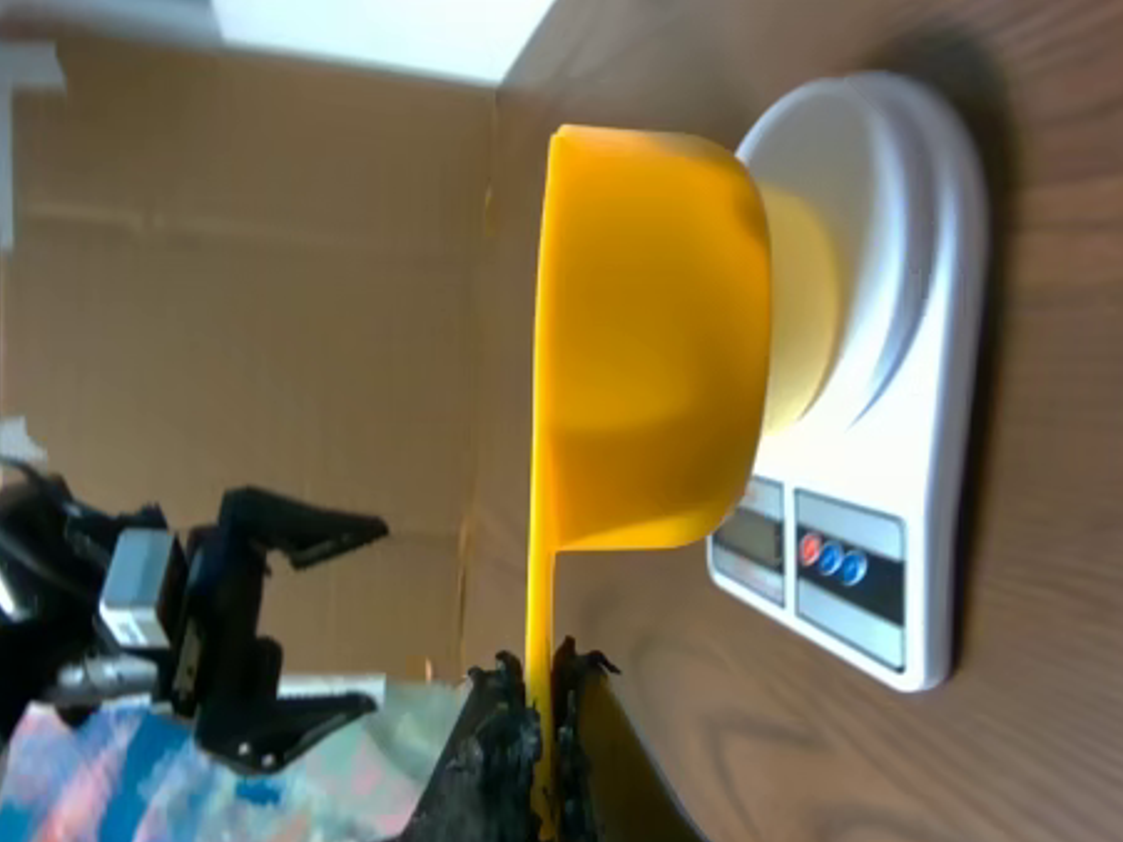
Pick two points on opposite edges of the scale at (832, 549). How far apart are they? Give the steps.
Actual size: about 21.5 cm
Edge pixels: (828, 648), (872, 72)
Size in the image = sqrt((872 - 828)^2 + (648 - 72)^2) = 578 px
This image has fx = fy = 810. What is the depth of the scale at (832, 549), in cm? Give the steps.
Depth = focal length * actual size / size in the image = 810 * 21.5 / 578 = 30.1 cm
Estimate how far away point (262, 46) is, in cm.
100.2
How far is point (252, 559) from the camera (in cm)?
44.5
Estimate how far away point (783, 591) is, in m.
0.348
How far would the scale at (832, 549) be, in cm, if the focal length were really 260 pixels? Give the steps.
Depth = focal length * actual size / size in the image = 260 * 21.5 / 578 = 9.7 cm
